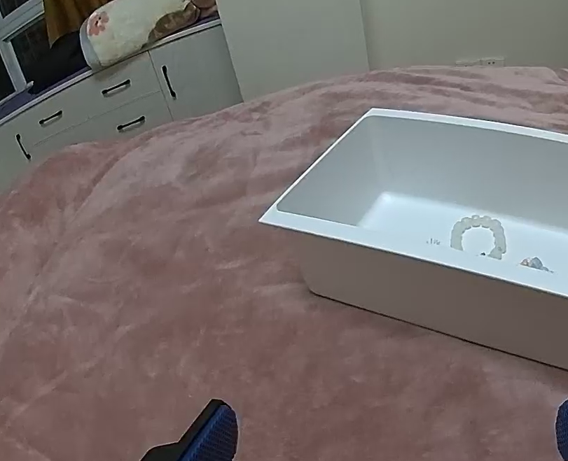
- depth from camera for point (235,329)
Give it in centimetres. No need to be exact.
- Its depth is about 37 centimetres.
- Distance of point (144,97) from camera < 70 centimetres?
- No.
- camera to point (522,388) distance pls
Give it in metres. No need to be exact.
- Roughly 0.25 metres.
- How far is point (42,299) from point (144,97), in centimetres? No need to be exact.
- About 128 centimetres.
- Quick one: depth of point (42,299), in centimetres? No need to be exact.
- Looks like 47 centimetres.
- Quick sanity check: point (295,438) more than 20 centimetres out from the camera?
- Yes.
